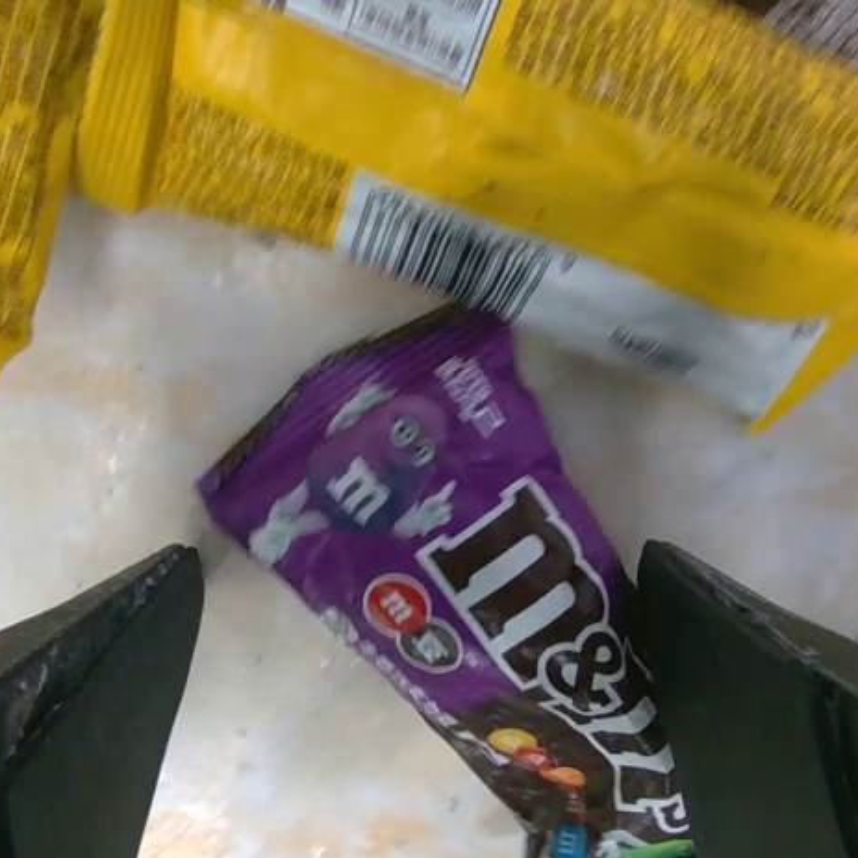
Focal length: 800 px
Distance from the claw tips to the purple packet located at column 391, row 492 is estimated at 28 millimeters.
